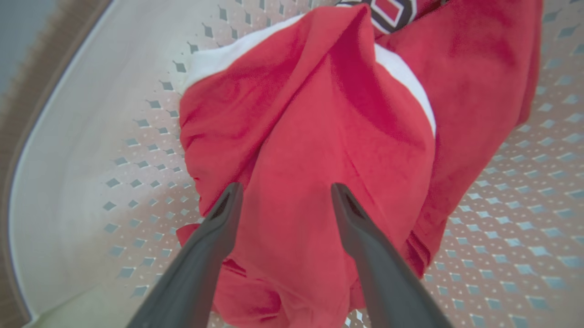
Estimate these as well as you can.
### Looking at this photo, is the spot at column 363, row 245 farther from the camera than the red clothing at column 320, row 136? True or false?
false

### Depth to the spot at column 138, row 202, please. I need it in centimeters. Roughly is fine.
The depth is 15 centimeters.

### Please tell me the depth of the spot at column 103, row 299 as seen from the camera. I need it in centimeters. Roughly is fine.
It's 11 centimeters away.

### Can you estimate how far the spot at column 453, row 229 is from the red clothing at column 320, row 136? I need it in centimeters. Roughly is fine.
It's about 14 centimeters.

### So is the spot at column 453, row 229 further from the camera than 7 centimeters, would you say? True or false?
true

